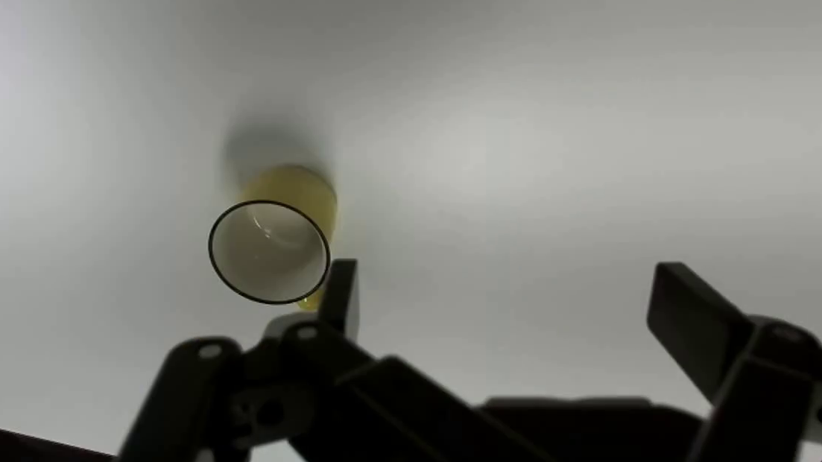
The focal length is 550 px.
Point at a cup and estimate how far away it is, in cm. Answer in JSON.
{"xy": [271, 233], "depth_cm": 50.7}
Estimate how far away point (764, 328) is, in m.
0.118
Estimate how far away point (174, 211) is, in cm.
50.8
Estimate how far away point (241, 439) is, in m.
0.113
